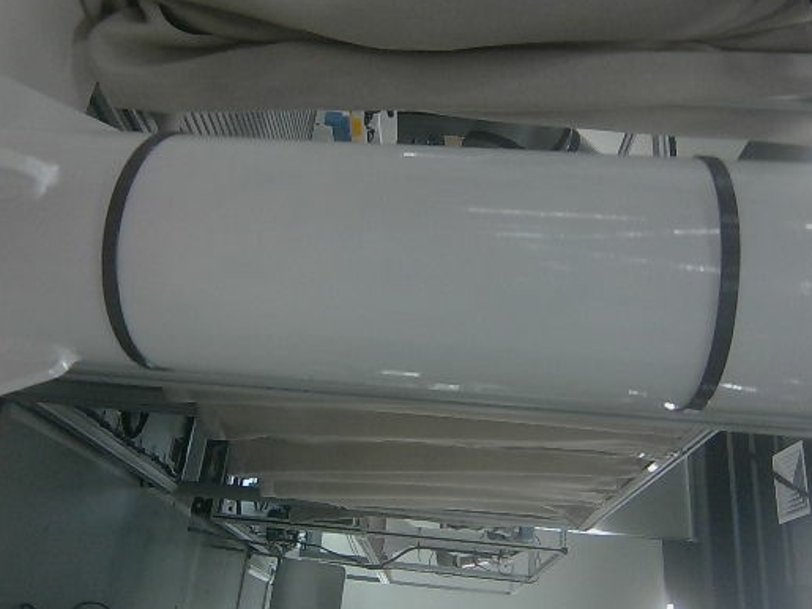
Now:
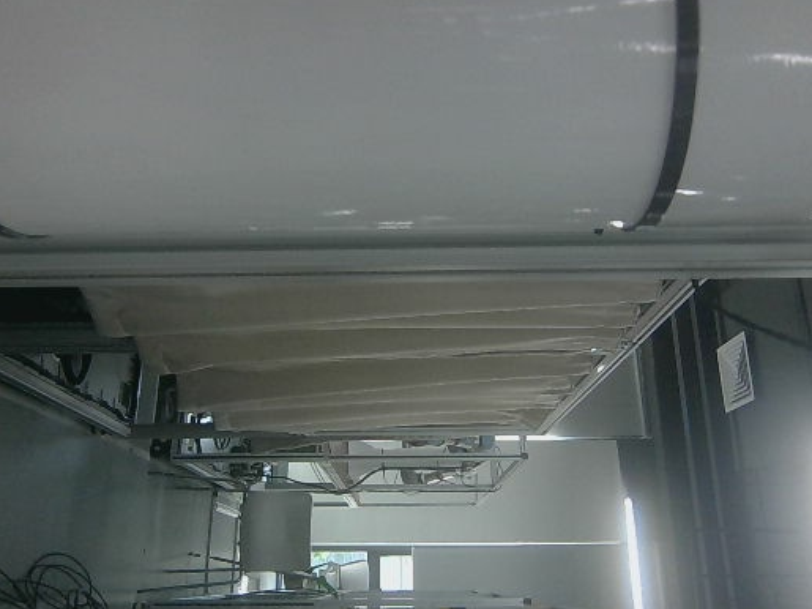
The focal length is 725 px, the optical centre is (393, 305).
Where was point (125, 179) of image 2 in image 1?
[258, 335]
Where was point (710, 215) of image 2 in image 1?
[748, 403]
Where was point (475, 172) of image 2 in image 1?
[546, 354]
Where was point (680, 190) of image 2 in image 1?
[723, 383]
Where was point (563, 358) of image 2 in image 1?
[612, 460]
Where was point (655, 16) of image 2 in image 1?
[702, 245]
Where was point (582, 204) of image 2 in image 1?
[636, 386]
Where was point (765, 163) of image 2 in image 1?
[796, 369]
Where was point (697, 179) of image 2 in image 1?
[739, 376]
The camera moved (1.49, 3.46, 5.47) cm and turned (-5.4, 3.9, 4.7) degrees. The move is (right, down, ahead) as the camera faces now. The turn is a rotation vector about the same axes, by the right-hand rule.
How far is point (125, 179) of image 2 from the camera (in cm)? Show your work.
In image 1: (258, 335)
Lens distortion: small
With the camera's turn undone = (258, 335) rotated by (5.4, -3.9, -4.7) degrees = (206, 280)
Shift in y = 280 − 179 = 101 px
Pixels from centre = 280 − 305 = -25 px
Depth = (focal length × move down − pixels from centre × move ahead) / shift = (725 × 3.46 − (-25) × 5.47) / 101 = (2508.5 − (-136.75)) / 101 = 2645.25 / 101 = 26.2 cm
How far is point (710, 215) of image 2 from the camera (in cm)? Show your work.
In image 1: (748, 403)
Lens distortion: small
With the camera's turn undone = (748, 403) rotated by (5.4, -3.9, -4.7) degrees = (691, 306)
Shift in y = 306 − 215 = 91 px
Pixels from centre = 306 − 305 = 1 px
Depth = (focal length × move down − pixels from centre × move ahead) / shift = (725 × 3.46 − 1 × 5.47) / 91 = (2508.5 − 5.47) / 91 = 2503.03 / 91 = 27.5 cm
